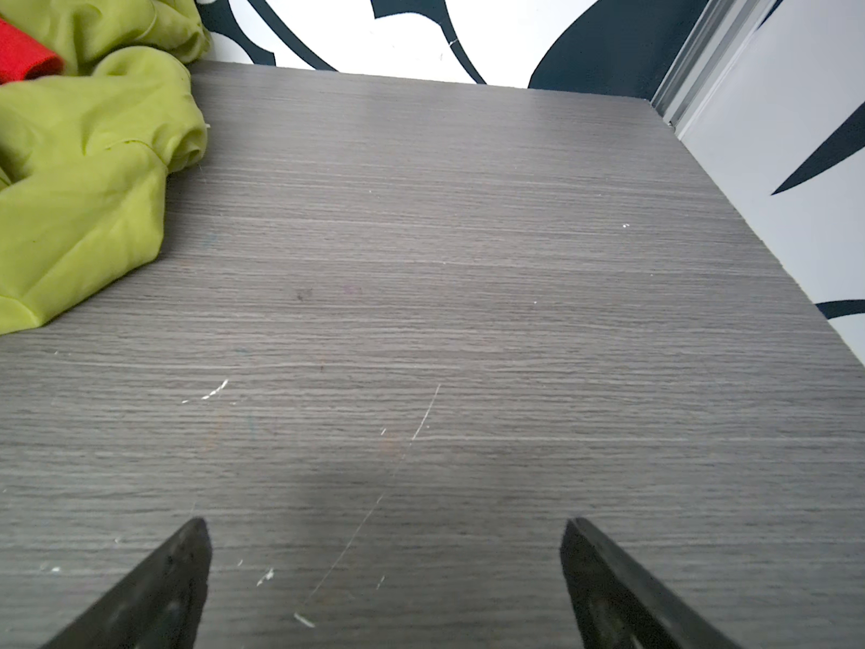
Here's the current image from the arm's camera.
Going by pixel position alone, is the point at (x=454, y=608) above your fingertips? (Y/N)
N
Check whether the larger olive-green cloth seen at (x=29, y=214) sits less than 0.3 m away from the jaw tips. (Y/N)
Y
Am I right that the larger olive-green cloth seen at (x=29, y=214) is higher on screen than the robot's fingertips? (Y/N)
Y
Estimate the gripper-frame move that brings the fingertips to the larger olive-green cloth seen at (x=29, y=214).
0.148 m to the left; 0.059 m up; 0.094 m forward
